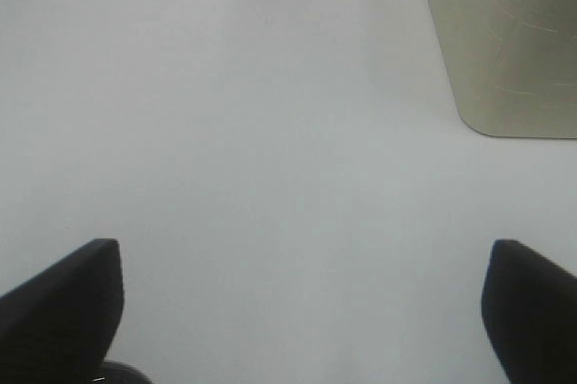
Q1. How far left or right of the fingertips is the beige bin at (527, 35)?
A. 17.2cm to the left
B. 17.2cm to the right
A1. B.

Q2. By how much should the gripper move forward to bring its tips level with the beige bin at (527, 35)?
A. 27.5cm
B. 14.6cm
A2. A.

